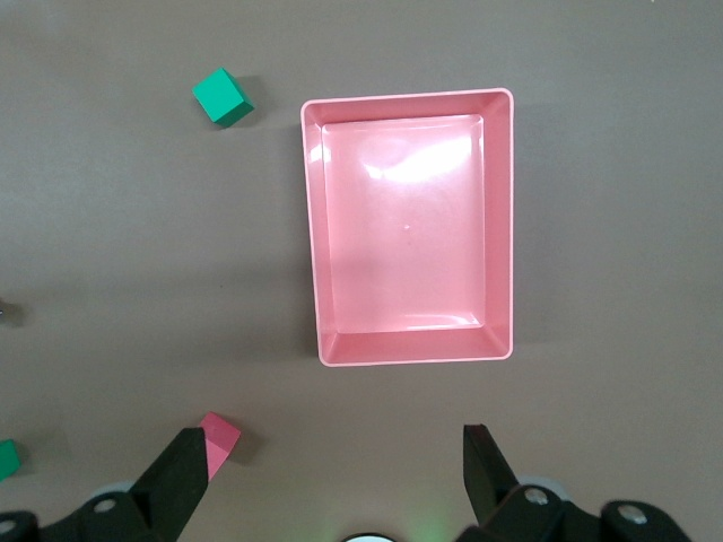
Q1. With pixel x increasing to the right, is the green cube @ (219,93)'s x-coordinate minus the image centre's x positive or negative?
A1. negative

Q2. When the green cube @ (219,93) is dragged toward the photo's centre, which side of it leads, right or left?
A2. right

